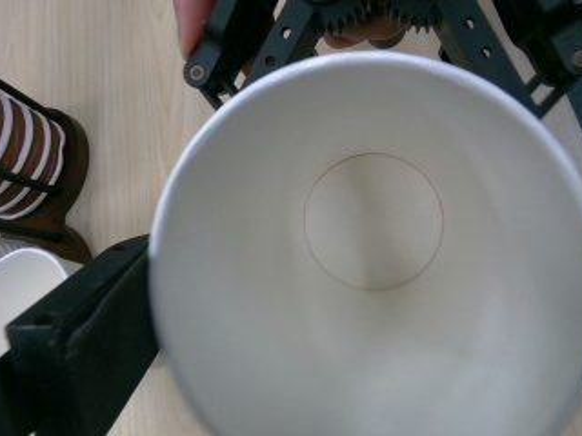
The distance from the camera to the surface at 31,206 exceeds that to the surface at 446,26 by 19.4 cm.
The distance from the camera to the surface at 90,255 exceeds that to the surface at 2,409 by 24.8 cm.
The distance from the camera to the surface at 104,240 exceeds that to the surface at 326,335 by 19.6 cm.
